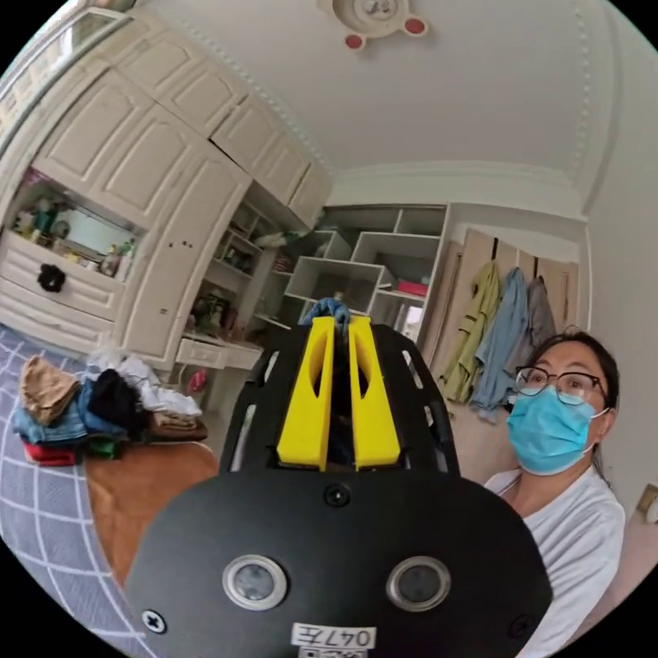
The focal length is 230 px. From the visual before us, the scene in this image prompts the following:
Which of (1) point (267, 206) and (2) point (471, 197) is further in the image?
(1) point (267, 206)

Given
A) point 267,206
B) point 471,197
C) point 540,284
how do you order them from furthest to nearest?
point 267,206 → point 471,197 → point 540,284

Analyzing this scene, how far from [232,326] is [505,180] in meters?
3.953

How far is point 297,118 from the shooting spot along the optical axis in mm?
2161

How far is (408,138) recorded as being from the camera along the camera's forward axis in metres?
2.008

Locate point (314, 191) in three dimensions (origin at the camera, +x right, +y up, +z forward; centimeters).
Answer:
(-22.5, 197.8, 300.2)

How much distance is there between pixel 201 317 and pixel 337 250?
208.1 cm

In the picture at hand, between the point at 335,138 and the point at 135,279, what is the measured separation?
2.822 meters

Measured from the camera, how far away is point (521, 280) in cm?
146.0

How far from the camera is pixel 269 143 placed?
2178 mm

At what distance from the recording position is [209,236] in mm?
2059

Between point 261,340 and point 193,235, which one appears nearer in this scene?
point 193,235

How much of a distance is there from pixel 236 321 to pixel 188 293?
1260 mm

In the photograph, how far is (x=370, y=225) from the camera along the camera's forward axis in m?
3.092

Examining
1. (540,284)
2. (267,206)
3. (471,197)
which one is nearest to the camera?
(540,284)

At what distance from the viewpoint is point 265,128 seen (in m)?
2.057

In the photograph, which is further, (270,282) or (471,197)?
(270,282)

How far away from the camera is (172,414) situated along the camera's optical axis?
1.299 meters

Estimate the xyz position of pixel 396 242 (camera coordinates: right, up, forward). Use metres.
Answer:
(0.822, 1.053, 2.644)

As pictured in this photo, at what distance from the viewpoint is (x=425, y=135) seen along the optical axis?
6.125ft

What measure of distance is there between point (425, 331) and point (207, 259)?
2.299 m

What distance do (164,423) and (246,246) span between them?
265.3 cm

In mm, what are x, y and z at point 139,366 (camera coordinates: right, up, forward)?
(-1599, -333, 1571)
